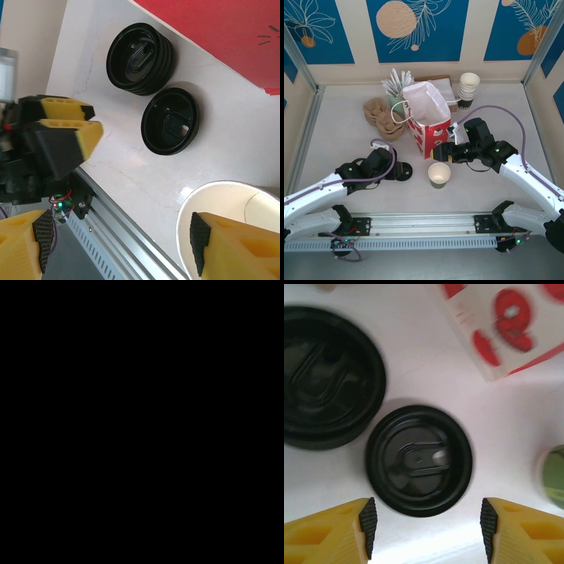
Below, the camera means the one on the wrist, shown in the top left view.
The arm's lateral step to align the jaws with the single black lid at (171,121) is 6.8 centimetres to the right.
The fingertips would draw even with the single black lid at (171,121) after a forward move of 22.3 centimetres.
